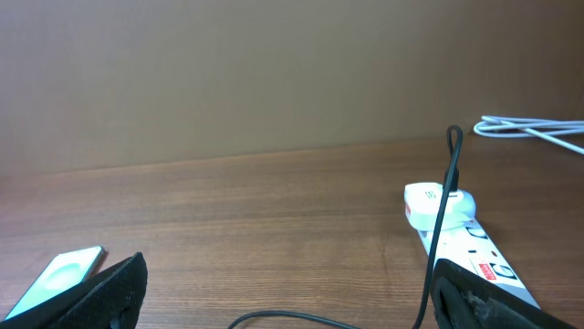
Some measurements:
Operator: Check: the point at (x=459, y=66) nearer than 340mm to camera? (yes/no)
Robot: No.
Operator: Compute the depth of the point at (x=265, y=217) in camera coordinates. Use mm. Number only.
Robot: 436
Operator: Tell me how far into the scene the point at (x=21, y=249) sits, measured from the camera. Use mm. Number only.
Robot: 446
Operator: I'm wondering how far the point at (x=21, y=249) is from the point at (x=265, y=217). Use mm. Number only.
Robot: 377
